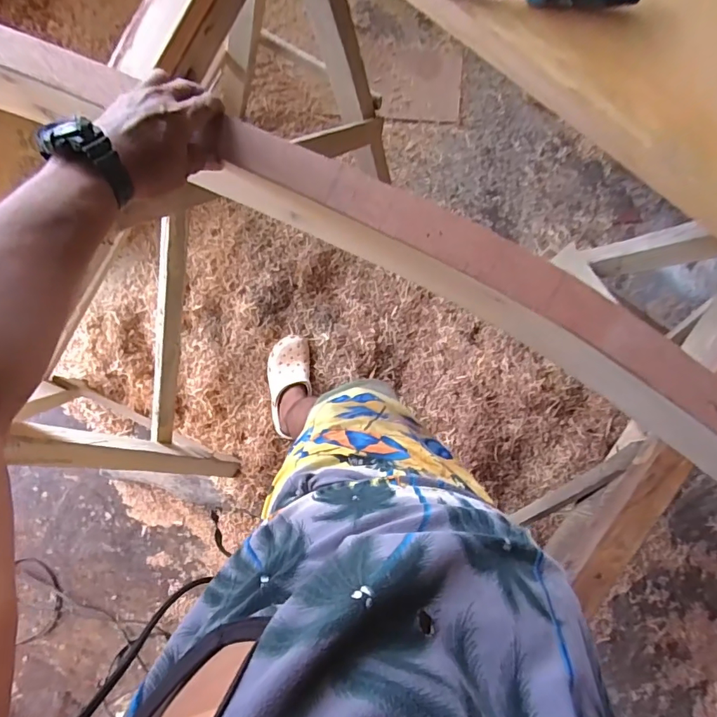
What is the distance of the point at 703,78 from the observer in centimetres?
63.4

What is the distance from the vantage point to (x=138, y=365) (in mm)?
1386

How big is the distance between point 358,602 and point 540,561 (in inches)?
8.26

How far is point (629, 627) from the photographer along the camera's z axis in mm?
1471

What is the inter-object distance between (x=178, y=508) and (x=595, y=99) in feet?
4.479

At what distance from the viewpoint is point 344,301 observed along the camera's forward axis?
4.869 feet

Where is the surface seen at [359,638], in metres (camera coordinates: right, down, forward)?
(0.000, 0.116, 0.177)

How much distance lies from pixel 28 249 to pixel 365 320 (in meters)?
1.181

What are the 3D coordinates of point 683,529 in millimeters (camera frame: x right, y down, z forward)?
(1087, 588, 1567)

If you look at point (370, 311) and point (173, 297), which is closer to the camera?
point (173, 297)

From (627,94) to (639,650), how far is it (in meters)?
1.641

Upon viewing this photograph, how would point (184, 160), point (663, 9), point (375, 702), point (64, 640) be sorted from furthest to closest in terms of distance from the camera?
point (64, 640) > point (663, 9) > point (184, 160) > point (375, 702)

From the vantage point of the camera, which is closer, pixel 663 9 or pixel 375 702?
pixel 375 702

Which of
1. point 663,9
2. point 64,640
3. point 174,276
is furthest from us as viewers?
point 64,640

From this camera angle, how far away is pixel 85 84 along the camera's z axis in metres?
0.508

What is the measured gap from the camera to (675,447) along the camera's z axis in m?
0.612

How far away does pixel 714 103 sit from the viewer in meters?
0.627

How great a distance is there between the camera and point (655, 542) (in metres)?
1.489

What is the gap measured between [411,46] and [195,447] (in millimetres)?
1416

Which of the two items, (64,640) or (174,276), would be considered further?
(64,640)

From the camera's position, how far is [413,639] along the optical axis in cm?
21.4

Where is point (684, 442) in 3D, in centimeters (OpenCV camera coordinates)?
(40.0, 10.9, 59.0)

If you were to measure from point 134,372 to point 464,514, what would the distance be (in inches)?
51.04
